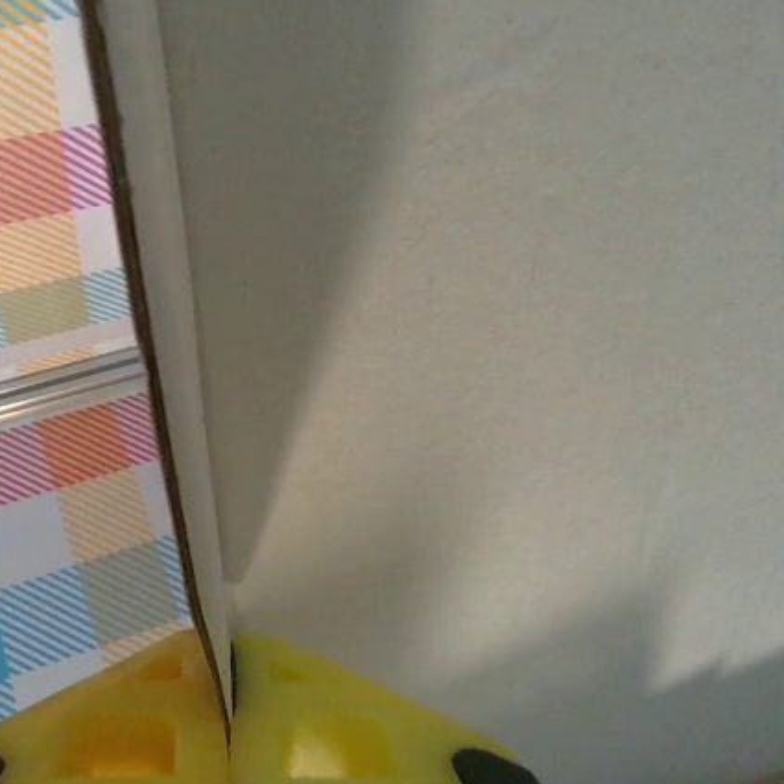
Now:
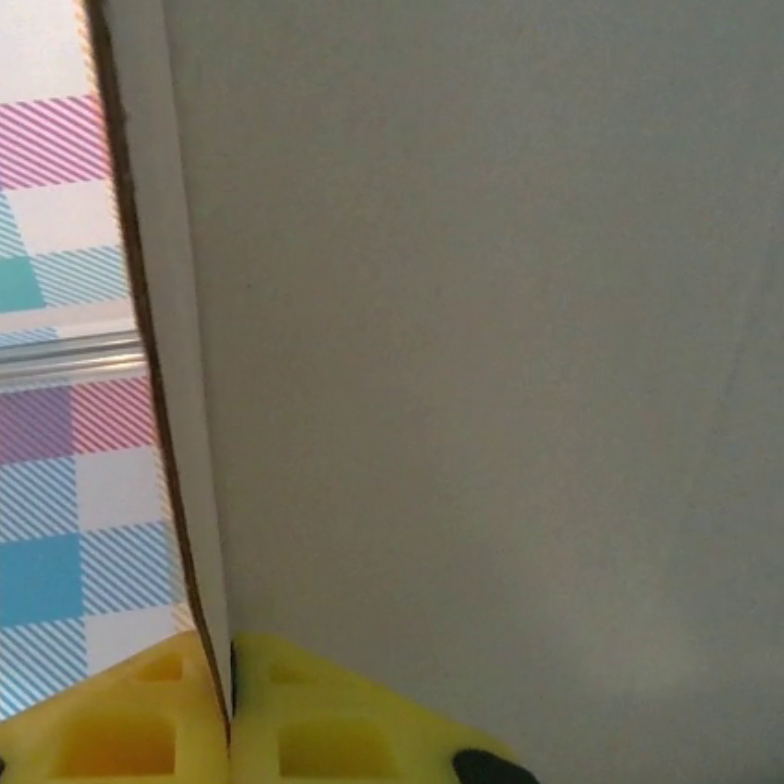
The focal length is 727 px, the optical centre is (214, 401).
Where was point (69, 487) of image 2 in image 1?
out of view
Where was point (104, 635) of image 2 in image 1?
[34, 693]
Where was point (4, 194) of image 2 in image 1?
out of view
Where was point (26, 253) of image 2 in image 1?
out of view
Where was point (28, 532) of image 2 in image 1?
out of view
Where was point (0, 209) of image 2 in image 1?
out of view
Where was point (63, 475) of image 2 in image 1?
out of view
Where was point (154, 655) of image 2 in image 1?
on the gripper
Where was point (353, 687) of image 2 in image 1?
on the gripper
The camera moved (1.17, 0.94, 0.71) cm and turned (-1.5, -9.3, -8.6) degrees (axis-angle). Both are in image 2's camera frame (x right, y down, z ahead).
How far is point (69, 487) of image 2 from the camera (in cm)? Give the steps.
Same point in image 1: out of view, so can't triangulate
Estimated depth ≈ 77.9 cm
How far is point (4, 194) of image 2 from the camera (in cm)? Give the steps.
Same point in image 1: out of view, so can't triangulate
Estimated depth ≈ 61.5 cm
